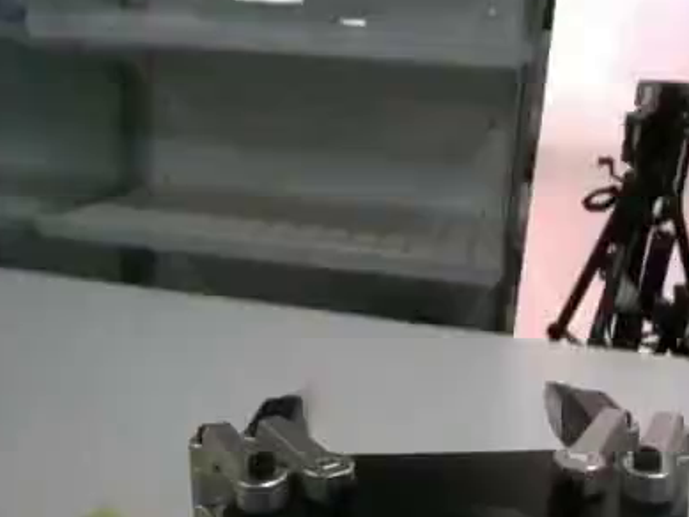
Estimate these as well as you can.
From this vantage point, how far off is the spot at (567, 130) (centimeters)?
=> It's roughly 128.8cm from the lens.
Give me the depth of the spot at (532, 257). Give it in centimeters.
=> Around 134.7cm.
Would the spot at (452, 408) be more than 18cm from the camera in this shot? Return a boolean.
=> True
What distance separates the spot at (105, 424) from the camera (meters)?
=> It's 0.414m away.
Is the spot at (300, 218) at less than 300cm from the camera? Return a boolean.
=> True
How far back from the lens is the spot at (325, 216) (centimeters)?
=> Estimated at 127.3cm.
